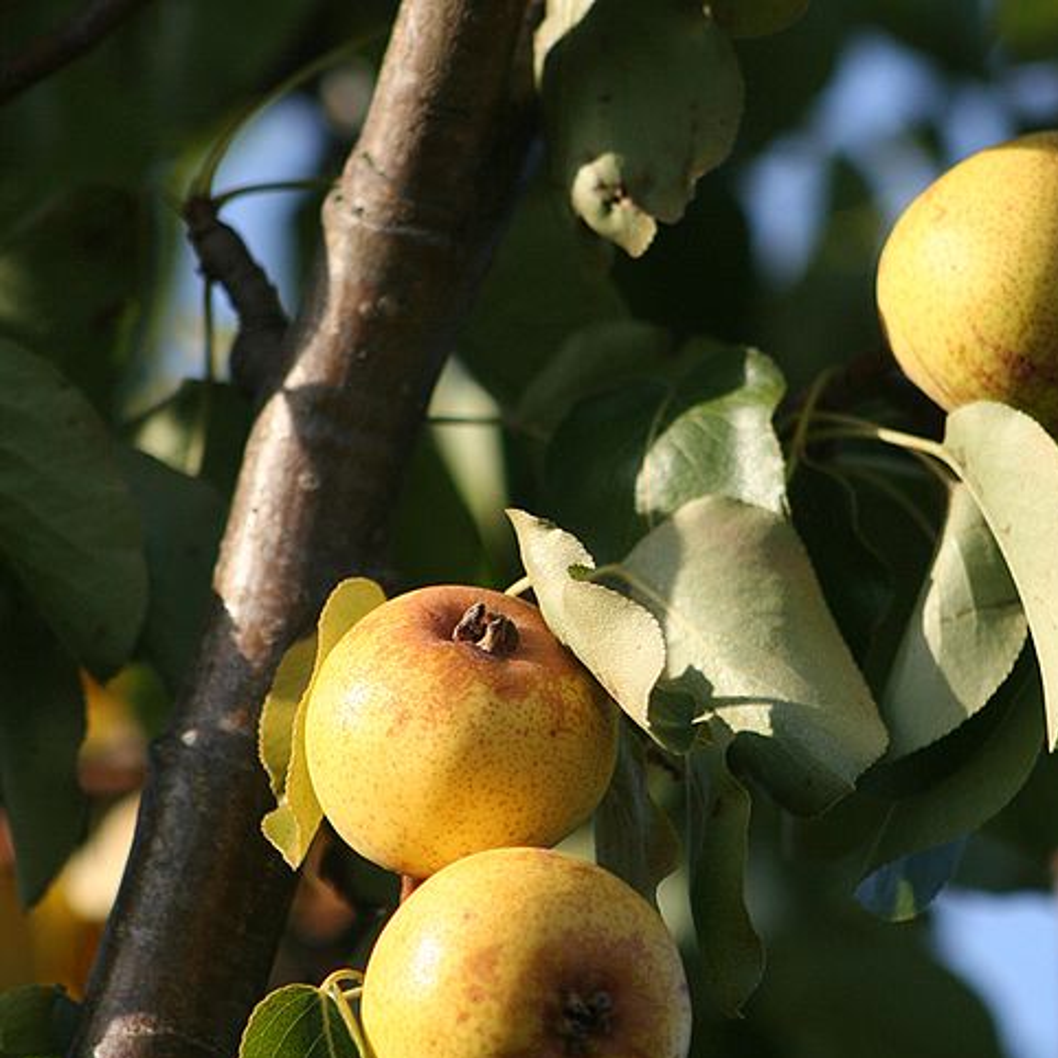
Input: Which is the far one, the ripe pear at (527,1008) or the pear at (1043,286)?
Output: pear
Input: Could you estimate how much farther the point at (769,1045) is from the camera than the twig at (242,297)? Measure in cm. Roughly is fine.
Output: 32
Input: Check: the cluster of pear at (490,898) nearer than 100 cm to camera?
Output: Yes.
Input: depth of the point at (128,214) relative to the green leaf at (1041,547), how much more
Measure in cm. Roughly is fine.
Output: 20
